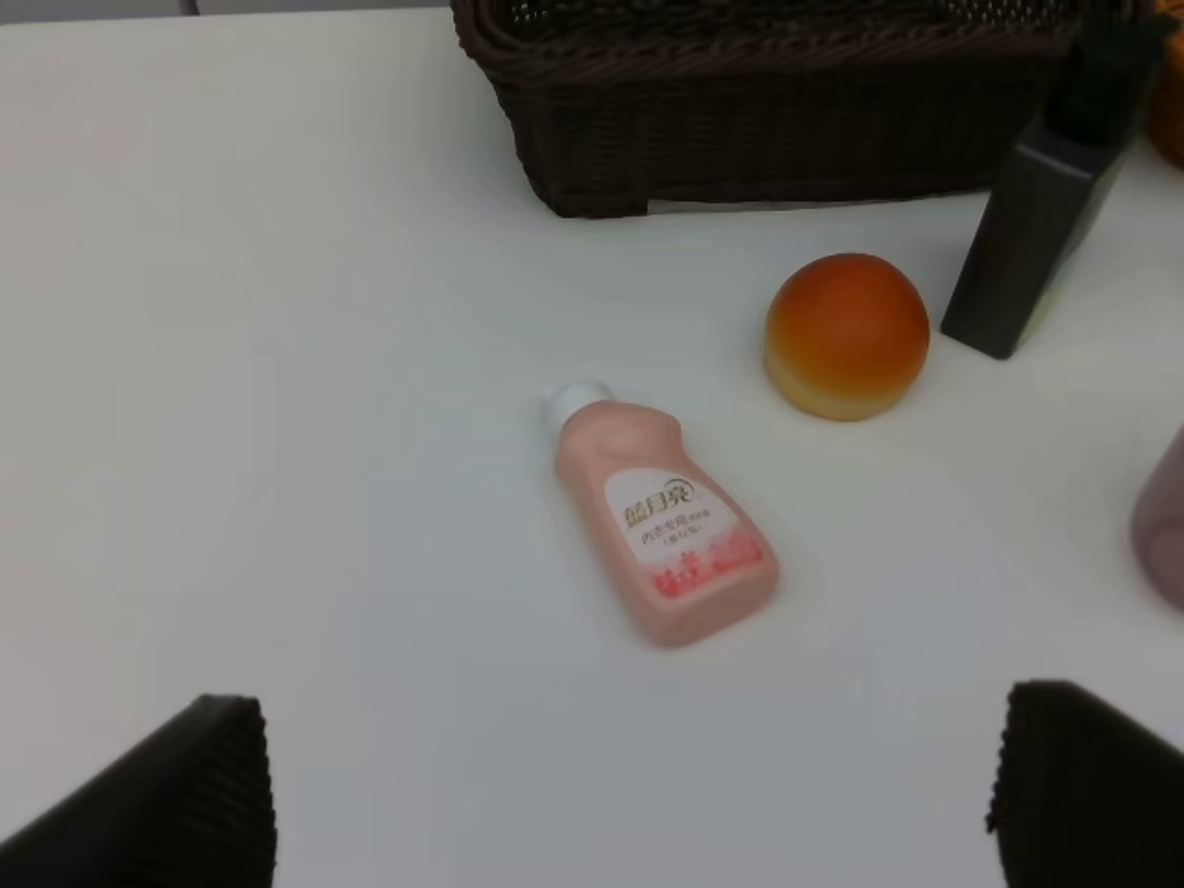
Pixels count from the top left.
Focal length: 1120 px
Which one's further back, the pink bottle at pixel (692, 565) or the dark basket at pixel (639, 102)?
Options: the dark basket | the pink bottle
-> the dark basket
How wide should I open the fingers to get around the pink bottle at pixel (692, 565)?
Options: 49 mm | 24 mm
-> 49 mm
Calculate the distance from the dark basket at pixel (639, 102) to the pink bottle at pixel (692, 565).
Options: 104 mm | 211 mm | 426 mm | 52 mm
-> 211 mm
